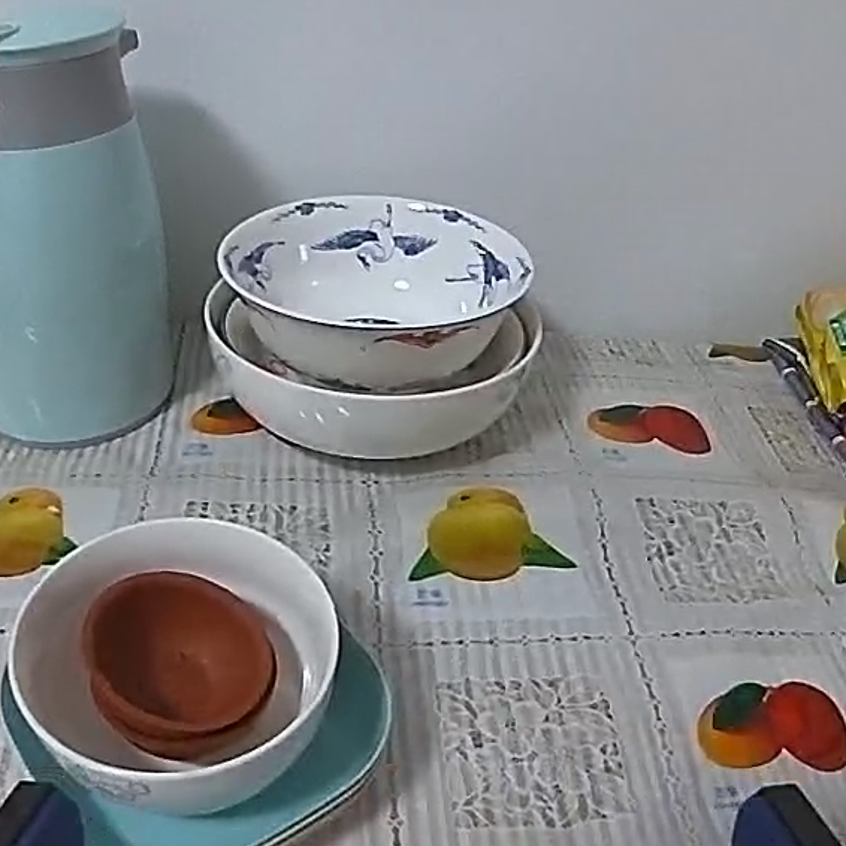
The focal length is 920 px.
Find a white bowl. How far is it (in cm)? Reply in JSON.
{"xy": [260, 570], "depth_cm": 36.1}
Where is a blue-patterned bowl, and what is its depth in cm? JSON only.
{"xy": [386, 293], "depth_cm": 58.3}
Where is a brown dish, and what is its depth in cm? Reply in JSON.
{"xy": [178, 658], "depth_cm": 34.5}
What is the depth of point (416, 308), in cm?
58.0
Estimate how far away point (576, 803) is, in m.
0.373
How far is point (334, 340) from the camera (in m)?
0.458
